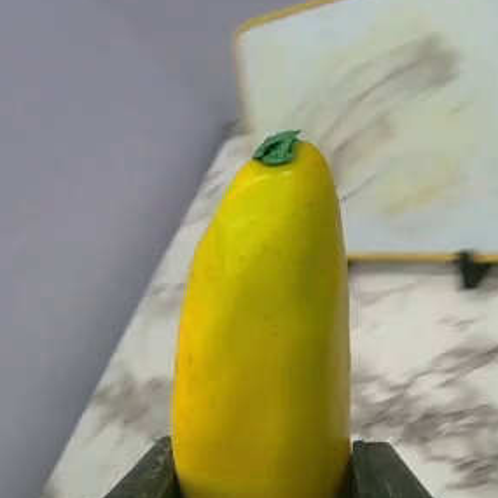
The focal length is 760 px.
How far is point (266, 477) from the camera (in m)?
0.117
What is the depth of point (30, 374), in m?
0.845
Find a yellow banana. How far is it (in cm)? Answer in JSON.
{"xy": [261, 435], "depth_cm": 11.3}
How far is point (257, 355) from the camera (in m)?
0.108
